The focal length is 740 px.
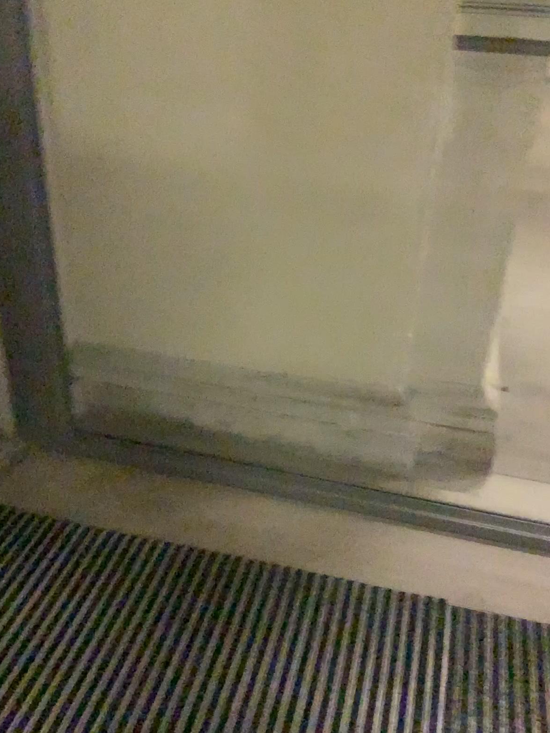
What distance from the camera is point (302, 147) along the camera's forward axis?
1.91m

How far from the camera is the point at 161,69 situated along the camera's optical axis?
1901 mm

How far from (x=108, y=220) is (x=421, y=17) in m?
1.03

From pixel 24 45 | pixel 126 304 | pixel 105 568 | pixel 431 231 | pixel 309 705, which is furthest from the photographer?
pixel 126 304

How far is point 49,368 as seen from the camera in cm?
222

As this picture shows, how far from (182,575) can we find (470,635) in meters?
0.71

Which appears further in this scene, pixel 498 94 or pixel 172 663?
pixel 498 94

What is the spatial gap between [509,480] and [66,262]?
4.92 feet

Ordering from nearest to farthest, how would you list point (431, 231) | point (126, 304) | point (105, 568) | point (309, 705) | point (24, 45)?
point (309, 705), point (24, 45), point (105, 568), point (431, 231), point (126, 304)

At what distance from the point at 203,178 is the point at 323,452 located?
90cm

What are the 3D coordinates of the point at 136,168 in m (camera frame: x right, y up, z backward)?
(-0.39, 0.56, -2.06)

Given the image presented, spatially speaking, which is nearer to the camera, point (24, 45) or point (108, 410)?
point (24, 45)

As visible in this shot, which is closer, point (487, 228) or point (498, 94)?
point (498, 94)

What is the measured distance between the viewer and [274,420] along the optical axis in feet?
7.58

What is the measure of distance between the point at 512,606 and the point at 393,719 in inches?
17.5

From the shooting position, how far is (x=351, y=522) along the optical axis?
81.5 inches

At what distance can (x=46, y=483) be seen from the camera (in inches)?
85.4

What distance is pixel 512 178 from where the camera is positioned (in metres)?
1.89

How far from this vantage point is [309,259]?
2070 mm

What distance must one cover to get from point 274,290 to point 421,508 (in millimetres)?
745

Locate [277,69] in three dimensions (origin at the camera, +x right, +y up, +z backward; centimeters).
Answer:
(1, 74, -182)

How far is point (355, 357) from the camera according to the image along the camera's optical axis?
7.19 feet

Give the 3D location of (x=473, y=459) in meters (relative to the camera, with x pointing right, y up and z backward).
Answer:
(0.61, -0.28, -2.29)
